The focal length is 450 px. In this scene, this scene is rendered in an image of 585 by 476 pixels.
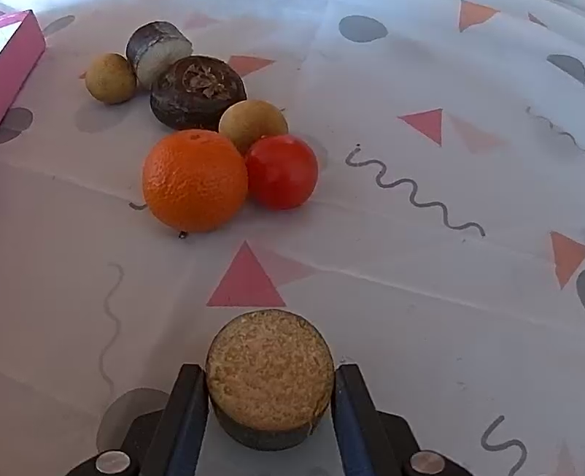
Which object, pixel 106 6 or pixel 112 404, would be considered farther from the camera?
pixel 106 6

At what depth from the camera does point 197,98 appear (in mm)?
190

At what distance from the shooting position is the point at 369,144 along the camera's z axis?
0.203 metres

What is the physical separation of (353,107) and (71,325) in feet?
0.538

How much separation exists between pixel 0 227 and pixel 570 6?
441mm

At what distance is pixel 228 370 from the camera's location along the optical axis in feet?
0.370

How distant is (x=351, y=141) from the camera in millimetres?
204

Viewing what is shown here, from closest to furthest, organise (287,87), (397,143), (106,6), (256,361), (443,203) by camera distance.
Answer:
(256,361), (443,203), (397,143), (287,87), (106,6)

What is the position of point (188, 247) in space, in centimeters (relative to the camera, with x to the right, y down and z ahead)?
(-3.9, 0.4, 16.5)

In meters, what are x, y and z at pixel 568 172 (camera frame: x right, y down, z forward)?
(0.143, -0.035, 0.200)

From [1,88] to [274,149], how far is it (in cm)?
16.5

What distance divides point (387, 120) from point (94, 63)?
153mm

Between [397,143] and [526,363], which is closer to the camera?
[526,363]

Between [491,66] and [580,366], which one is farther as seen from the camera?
[491,66]

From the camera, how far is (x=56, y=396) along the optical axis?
0.126 m

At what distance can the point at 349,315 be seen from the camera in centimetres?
15.1

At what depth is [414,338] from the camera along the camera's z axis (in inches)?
5.77

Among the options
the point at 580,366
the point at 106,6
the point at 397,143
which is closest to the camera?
the point at 580,366

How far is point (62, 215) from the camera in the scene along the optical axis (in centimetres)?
17.2

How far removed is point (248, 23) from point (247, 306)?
0.196 meters

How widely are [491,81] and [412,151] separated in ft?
0.296

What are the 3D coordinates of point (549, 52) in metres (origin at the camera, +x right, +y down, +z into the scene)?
(0.169, -0.123, 0.241)

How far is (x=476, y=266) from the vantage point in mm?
165
